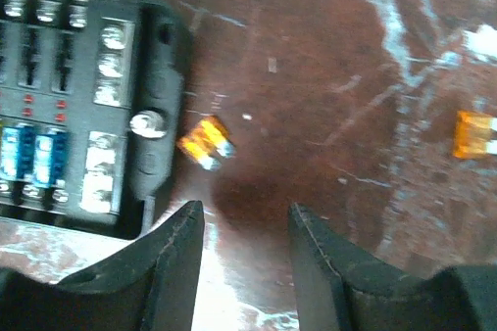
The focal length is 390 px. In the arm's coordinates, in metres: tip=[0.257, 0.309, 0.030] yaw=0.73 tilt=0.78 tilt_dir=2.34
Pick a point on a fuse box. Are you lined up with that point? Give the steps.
Fuse box: pixel (60, 101)
Spot straight below the gripper: (236, 200)
Error right in the image ≈ -0.062 m
Error up in the image ≈ 0.040 m
Image right, in the arm's axes = (cos(yaw), sin(yaw)) = (cos(0.73), sin(0.73)) = (0.745, 0.667)
Image up, in the arm's axes = (-sin(yaw), cos(yaw)) = (-0.667, 0.745)
Move = error right × image right + error up × image up = -0.062 × (0.745, 0.667) + 0.040 × (-0.667, 0.745) = (-0.073, -0.012) m
New position = tip + move = (0.257, 0.309) + (-0.073, -0.012) = (0.184, 0.297) m
Length of the move = √((-0.073)² + (-0.012)²) = 0.074 m
Lined up (within 0.02 m)? 0.074 ≥ 0.02, so no
